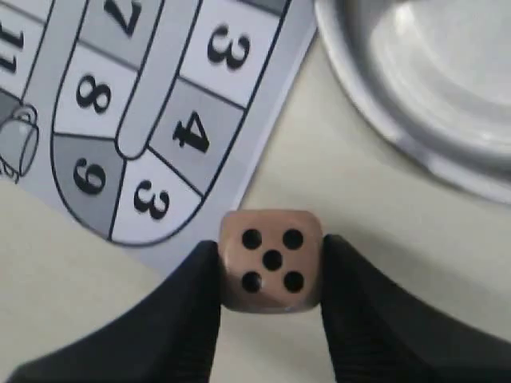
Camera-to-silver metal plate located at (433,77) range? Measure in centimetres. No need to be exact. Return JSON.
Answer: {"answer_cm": 18}
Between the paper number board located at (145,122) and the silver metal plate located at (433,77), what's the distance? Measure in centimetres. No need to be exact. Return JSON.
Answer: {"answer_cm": 15}
